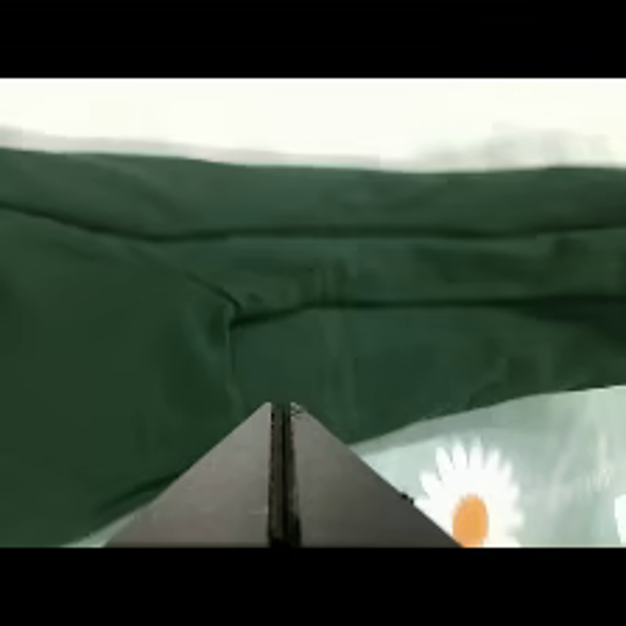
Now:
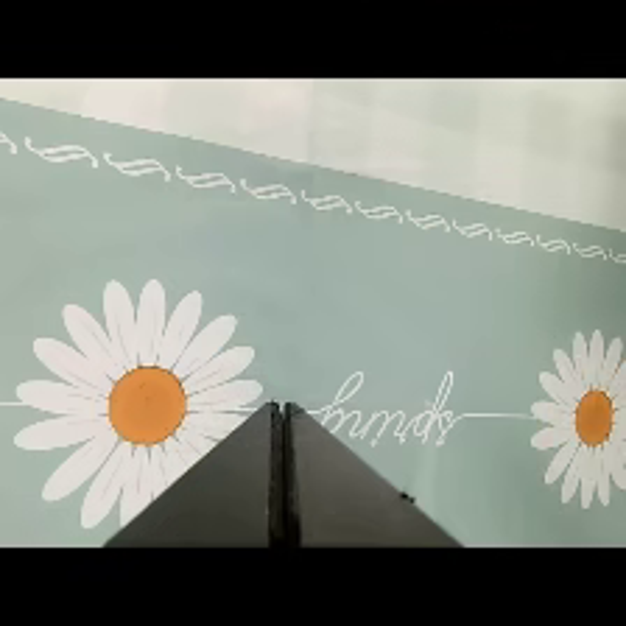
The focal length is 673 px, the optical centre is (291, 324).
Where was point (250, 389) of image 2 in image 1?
out of view
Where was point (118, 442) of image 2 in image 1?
out of view
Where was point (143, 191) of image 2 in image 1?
out of view
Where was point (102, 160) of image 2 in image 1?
out of view
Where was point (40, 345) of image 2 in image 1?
out of view
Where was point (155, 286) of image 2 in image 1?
out of view
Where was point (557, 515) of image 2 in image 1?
out of view
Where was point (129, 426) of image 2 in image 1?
out of view
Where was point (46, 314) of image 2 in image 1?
out of view
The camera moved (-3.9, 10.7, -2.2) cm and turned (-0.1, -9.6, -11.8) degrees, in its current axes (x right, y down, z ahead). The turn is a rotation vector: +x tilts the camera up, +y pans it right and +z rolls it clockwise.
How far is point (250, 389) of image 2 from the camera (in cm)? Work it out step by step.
Match in image 1: out of view, so can't triangulate
Depth by eye ~ 35.1 cm
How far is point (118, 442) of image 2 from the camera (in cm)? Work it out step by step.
Match in image 1: out of view, so can't triangulate
Depth by eye ~ 32.0 cm
